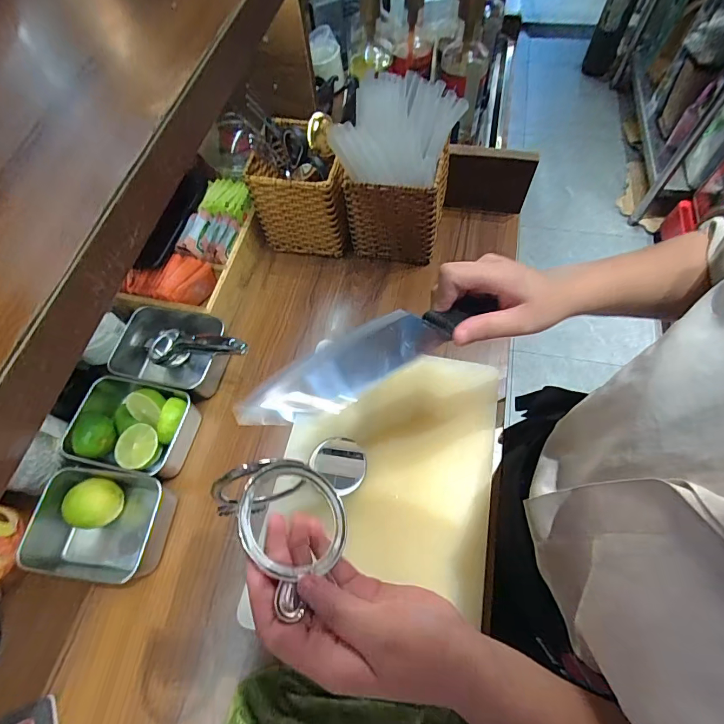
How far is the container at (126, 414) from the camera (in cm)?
50.1
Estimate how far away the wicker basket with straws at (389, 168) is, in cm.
56.1
